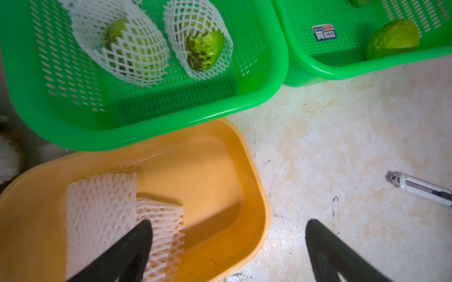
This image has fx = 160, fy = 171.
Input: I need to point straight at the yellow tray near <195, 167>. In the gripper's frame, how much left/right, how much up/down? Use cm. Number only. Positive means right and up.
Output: -4.9, -5.4
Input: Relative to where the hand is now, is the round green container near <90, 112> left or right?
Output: left
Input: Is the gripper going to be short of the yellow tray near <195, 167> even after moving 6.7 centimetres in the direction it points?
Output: Yes
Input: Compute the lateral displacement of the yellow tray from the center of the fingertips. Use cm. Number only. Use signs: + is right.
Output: -4.9
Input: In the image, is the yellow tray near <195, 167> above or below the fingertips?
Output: Above
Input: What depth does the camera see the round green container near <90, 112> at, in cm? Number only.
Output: 18.8
